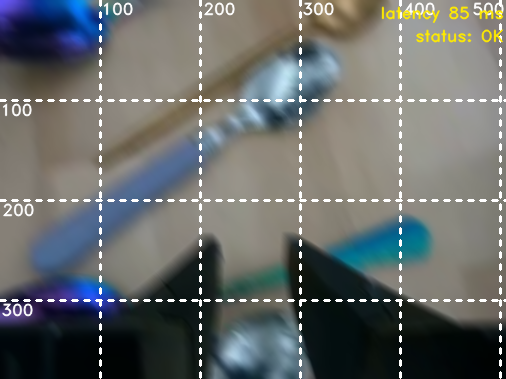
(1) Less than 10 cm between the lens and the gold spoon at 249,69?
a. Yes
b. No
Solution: b
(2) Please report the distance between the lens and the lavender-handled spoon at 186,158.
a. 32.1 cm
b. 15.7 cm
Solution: b
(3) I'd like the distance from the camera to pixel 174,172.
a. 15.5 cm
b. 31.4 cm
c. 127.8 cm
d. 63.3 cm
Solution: a
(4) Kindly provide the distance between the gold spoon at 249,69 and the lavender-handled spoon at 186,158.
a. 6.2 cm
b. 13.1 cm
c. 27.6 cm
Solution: a
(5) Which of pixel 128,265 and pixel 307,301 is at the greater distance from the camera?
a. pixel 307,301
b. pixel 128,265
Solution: b
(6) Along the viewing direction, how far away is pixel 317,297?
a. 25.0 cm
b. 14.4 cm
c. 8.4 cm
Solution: c
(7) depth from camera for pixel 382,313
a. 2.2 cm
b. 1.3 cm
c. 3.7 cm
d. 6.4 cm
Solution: d
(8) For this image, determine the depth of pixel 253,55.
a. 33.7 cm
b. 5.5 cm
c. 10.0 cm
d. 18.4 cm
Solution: d
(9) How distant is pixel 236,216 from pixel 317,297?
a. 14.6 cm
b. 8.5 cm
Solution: b
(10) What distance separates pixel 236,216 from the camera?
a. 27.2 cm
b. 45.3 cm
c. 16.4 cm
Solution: c
